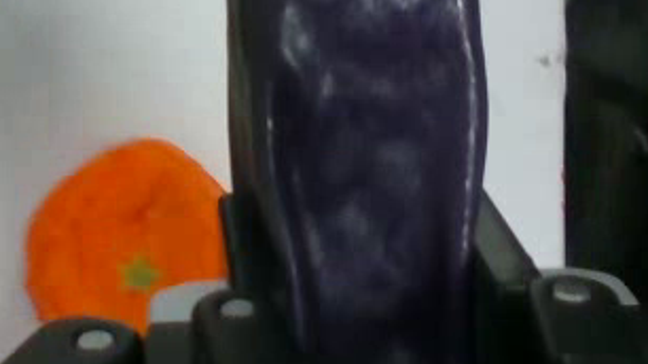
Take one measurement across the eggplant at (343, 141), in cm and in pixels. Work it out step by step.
Real span ≈ 3.5 cm
Edge pixels: (231, 143), (486, 139)
Span in pixels = √((486 - 231)² + (143 - 139)²) = 255 px
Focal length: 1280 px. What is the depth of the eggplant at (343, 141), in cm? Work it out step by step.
Distance = focal length · real span / span in pixels = 1280 · 3.5 / 255 = 17.6 cm
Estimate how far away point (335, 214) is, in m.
0.170
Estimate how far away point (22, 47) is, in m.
0.351
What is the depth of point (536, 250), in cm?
34.0
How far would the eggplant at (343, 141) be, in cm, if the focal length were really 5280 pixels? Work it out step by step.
Distance = focal length · real span / span in pixels = 5280 · 3.5 / 255 = 72.5 cm
